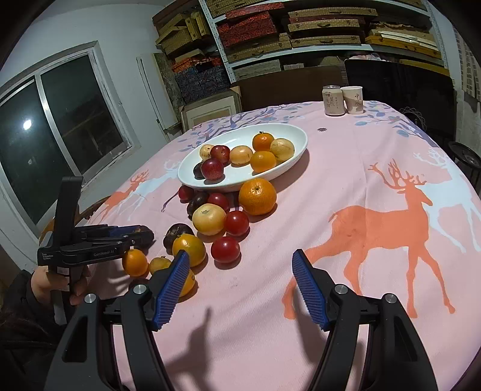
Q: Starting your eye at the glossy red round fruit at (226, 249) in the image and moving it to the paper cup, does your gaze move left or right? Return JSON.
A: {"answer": "right"}
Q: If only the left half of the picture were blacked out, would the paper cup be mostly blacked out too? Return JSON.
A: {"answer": "no"}
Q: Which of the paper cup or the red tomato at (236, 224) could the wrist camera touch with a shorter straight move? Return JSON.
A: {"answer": "the red tomato"}
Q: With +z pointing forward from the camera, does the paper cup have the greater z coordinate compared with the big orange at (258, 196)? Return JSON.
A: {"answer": "yes"}
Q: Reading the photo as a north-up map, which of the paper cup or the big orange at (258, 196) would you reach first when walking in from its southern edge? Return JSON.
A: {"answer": "the big orange"}
